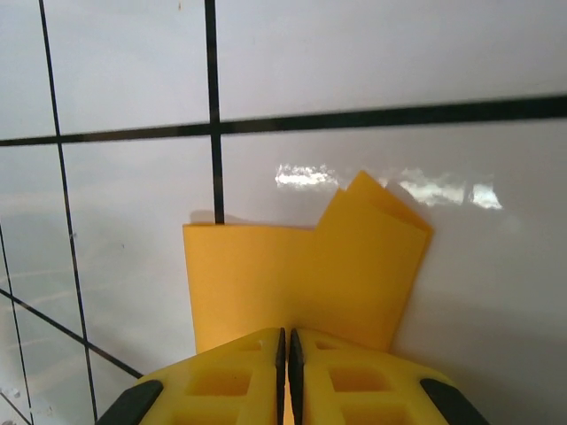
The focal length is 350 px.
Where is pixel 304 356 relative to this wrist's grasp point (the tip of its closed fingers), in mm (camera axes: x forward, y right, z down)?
(-21, 2, -5)

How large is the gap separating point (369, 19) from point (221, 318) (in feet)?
0.288

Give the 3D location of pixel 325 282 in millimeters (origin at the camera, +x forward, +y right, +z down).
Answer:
(85, 10, 16)

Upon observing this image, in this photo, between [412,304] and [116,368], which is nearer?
[412,304]

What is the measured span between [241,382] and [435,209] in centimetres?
5.2

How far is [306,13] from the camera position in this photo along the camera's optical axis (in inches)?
3.05

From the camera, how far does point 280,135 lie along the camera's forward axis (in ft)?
0.284

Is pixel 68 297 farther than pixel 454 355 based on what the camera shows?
Yes

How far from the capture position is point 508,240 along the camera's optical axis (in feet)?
0.204

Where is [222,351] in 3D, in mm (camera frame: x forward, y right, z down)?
(75, -13, 29)

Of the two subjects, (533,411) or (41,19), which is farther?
(41,19)

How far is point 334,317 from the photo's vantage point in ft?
0.278

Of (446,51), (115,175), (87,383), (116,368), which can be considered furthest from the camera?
(87,383)

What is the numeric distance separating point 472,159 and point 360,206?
0.94 inches

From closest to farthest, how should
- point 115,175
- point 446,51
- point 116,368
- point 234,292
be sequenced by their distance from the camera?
point 446,51, point 234,292, point 115,175, point 116,368

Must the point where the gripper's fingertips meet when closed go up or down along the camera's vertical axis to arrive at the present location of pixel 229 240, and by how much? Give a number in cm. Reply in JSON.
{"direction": "up", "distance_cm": 2.7}

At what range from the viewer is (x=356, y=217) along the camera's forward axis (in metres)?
0.078

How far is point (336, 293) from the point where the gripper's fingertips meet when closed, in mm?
21

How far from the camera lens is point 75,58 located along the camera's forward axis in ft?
0.447

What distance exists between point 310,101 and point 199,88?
37 mm

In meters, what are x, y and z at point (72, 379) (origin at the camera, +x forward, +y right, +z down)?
(0.192, -0.117, 0.091)

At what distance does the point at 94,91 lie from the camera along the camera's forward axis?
0.132 meters

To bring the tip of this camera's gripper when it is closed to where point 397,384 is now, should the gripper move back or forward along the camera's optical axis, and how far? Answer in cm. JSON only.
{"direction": "back", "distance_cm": 3.2}

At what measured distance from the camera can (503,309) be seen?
64 millimetres

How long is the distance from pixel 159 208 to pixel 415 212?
0.278 feet

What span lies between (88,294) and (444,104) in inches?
6.59

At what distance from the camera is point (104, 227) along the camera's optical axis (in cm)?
14.4
